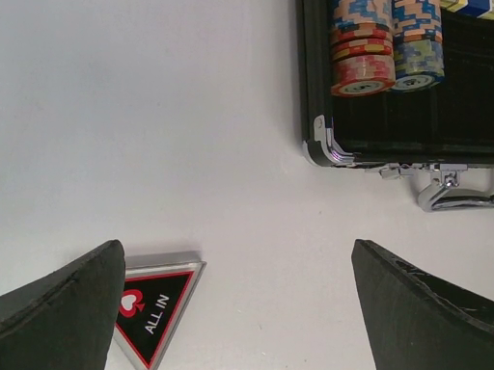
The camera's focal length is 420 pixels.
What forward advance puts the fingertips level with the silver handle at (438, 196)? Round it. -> 11 cm
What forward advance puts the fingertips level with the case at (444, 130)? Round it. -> 15 cm
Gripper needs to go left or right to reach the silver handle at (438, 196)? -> right
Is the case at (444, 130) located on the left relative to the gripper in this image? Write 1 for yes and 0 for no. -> 0
